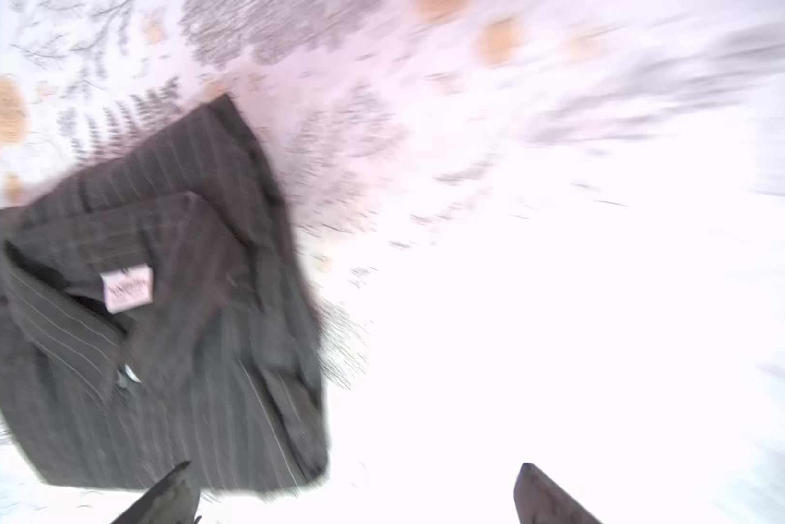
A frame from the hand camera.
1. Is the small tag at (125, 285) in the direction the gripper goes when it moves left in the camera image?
yes
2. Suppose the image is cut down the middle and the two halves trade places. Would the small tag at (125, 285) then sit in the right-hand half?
yes
